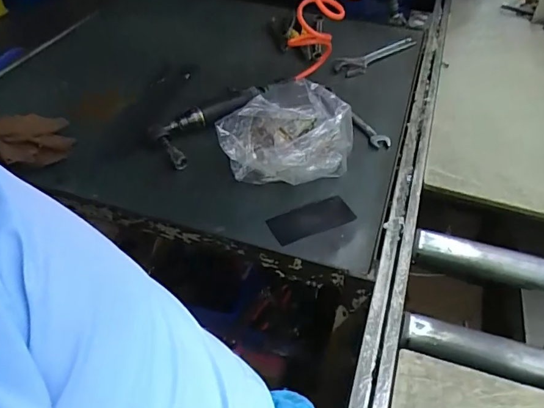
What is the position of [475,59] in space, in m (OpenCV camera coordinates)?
(0.434, -0.308, 0.941)

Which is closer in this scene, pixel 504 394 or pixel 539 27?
pixel 504 394

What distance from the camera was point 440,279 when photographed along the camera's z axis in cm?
110.4

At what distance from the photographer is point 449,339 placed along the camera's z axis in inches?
21.09

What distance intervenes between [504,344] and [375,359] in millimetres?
159

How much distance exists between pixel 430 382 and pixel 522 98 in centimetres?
62.1

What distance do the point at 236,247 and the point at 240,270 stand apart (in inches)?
16.22

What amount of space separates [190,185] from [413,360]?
1.288 ft

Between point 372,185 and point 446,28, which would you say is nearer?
point 372,185

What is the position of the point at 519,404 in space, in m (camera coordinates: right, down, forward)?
(0.263, 0.212, 0.469)

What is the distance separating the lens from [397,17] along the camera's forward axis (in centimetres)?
107.2

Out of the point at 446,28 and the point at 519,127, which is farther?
the point at 446,28

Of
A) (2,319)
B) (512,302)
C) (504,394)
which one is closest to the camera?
(2,319)

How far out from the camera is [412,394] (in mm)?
476

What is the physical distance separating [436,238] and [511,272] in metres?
0.111

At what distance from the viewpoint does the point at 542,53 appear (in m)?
0.989

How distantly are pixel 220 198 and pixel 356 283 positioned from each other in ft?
0.768

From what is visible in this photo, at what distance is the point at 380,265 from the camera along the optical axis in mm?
580

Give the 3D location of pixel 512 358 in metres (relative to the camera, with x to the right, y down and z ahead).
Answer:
(0.283, 0.180, 0.519)

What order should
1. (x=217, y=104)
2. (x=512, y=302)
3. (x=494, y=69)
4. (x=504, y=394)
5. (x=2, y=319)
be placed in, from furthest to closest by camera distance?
(x=512, y=302), (x=494, y=69), (x=217, y=104), (x=504, y=394), (x=2, y=319)

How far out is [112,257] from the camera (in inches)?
8.67

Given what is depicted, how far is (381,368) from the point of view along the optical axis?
0.494 metres

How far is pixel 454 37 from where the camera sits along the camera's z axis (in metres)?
0.990
